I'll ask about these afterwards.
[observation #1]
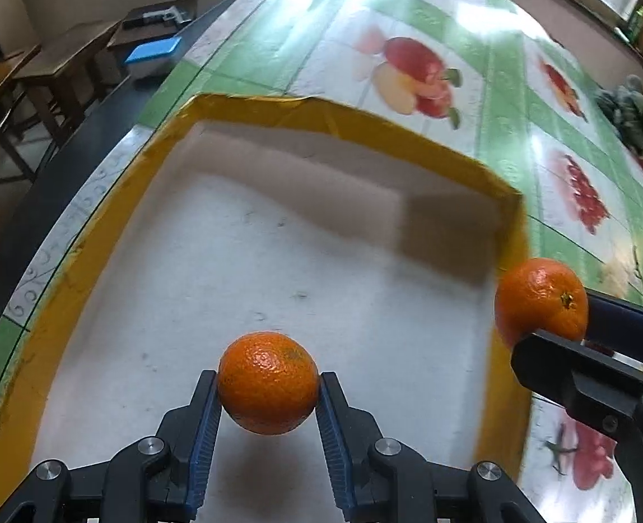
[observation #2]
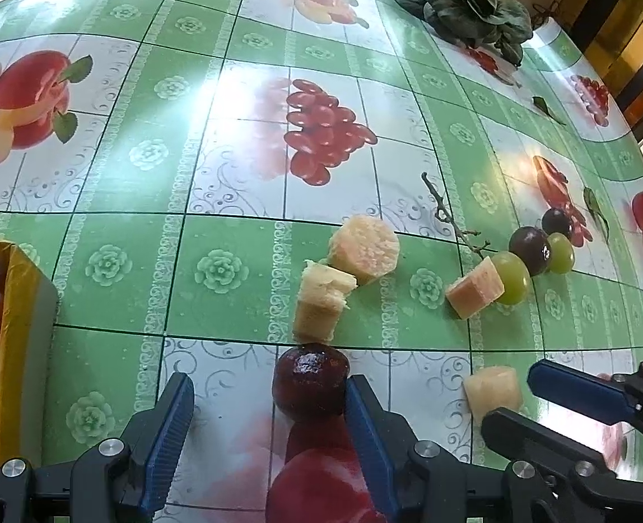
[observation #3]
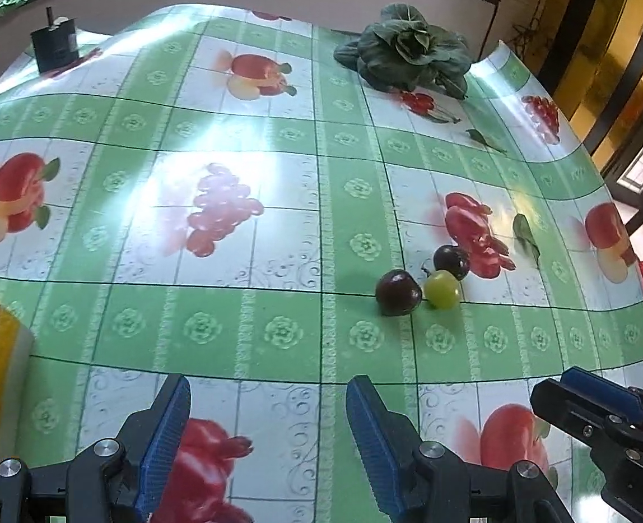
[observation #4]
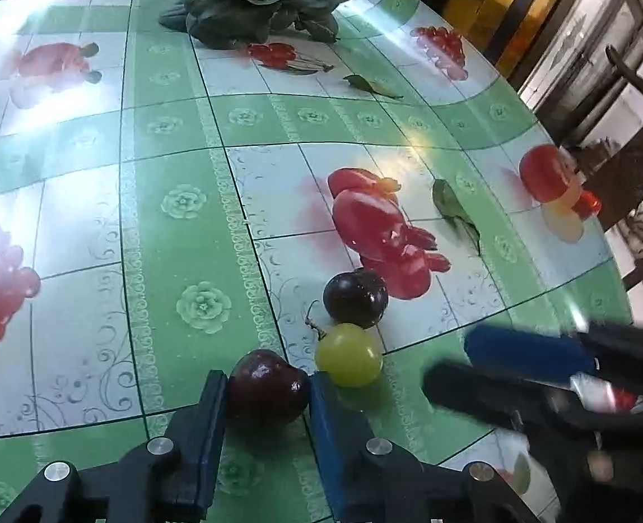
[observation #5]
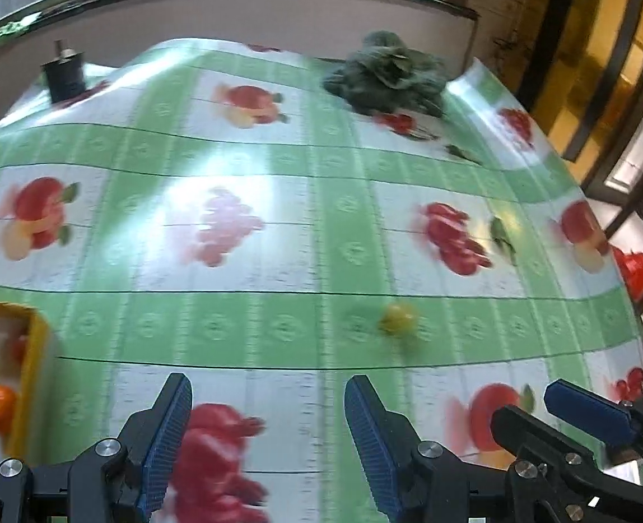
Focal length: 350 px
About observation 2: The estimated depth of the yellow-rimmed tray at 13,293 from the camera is 8.0 cm.
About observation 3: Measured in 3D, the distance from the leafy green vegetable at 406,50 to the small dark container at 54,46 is 42.0 cm.
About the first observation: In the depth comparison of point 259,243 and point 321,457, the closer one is point 321,457.
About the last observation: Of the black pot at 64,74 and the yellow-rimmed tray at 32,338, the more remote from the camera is the black pot.
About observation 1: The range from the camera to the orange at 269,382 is 9.7 cm.
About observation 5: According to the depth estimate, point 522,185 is 39.5 cm from the camera.
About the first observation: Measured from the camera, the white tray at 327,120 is 16.3 cm away.
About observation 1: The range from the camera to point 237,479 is 12.0 cm.
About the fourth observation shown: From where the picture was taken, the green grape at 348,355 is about 12.6 cm away.
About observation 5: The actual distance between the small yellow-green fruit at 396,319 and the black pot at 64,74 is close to 47.2 cm.
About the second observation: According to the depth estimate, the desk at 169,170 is 15.9 cm from the camera.
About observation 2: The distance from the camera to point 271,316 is 14.0 cm.
